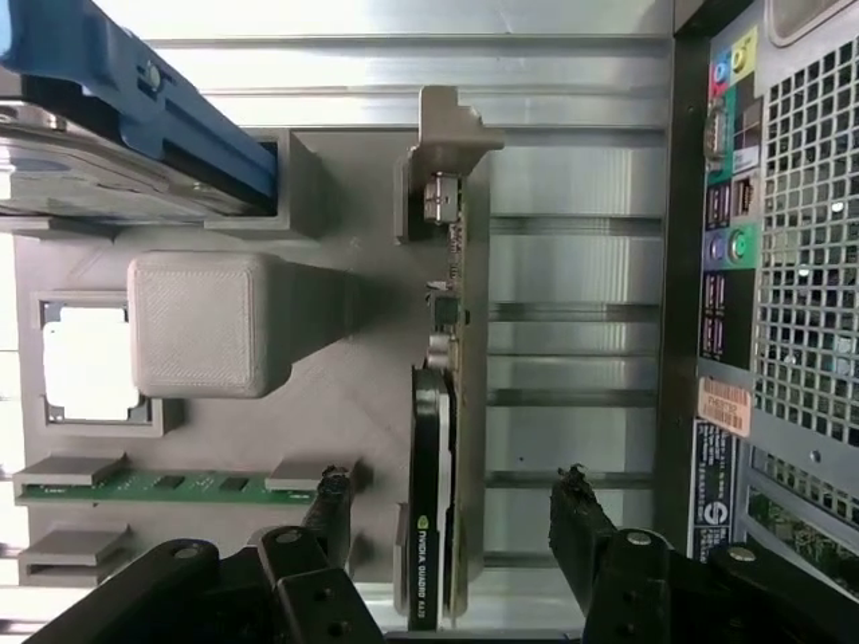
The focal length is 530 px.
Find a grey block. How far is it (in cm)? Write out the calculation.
Position in the image: (203, 322)
Opposite edges: (247, 252), (247, 397)
Size in the image = 397 - 252 = 145 px
Physical size ≈ 2.8 cm
Depth = focal length × physical size / size in the image = 530 × 2.8 / 145 = 10.2 cm
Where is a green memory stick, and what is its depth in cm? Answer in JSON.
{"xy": [161, 483], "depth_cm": 23.3}
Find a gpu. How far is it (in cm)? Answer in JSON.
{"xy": [432, 443], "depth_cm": 16.6}
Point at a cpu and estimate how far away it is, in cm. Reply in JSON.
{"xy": [87, 364], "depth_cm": 22.8}
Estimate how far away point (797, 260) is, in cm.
16.4
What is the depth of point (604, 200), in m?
0.239
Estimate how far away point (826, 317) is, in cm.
15.3
